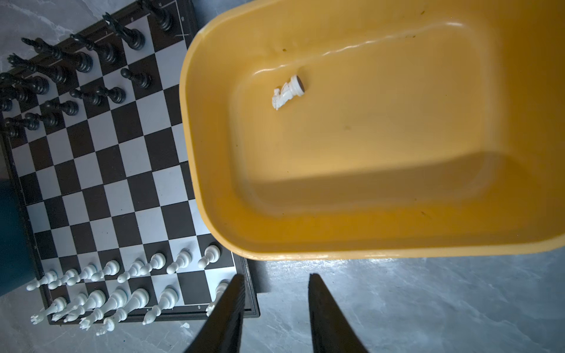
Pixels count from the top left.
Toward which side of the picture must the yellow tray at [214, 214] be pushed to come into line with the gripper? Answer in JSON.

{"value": "right"}

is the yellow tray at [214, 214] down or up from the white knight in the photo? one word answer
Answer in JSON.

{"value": "down"}

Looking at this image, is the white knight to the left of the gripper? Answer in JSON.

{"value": false}

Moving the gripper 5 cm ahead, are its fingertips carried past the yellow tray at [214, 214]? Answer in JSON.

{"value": false}

